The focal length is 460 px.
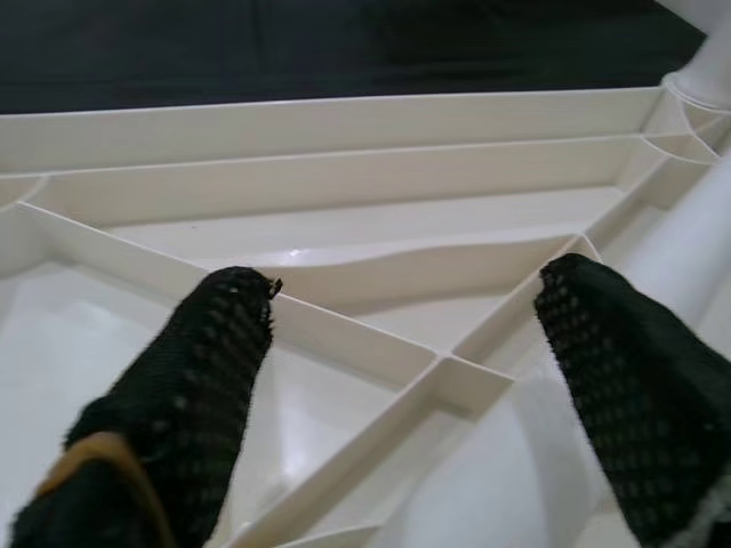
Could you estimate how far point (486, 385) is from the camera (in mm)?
146

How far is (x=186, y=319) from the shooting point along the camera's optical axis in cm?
7.3

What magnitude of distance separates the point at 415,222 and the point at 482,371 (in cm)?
10.4

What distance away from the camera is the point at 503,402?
0.123 m

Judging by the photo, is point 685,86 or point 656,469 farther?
point 685,86

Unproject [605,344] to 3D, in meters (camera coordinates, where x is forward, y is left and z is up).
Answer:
(0.073, -0.037, -0.012)

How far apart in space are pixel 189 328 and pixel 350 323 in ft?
0.295

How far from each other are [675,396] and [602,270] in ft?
0.097

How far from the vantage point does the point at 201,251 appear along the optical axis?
0.207 meters

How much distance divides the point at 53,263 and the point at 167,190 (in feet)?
0.188

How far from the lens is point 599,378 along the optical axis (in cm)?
7.4

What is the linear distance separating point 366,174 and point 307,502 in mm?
154

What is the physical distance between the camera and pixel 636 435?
66 millimetres

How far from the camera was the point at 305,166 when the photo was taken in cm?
22.7

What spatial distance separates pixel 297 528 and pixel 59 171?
198 mm

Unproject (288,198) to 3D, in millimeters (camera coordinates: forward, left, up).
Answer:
(230, 40, 35)

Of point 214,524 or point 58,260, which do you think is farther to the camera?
point 58,260

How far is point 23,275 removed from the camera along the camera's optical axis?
0.640ft

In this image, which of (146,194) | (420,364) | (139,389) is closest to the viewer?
(139,389)

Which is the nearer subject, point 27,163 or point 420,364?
point 420,364

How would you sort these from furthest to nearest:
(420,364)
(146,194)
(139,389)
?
1. (146,194)
2. (420,364)
3. (139,389)

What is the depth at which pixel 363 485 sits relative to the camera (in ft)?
0.452

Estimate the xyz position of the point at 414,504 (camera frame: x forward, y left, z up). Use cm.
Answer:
(10.8, -1.1, -5.5)
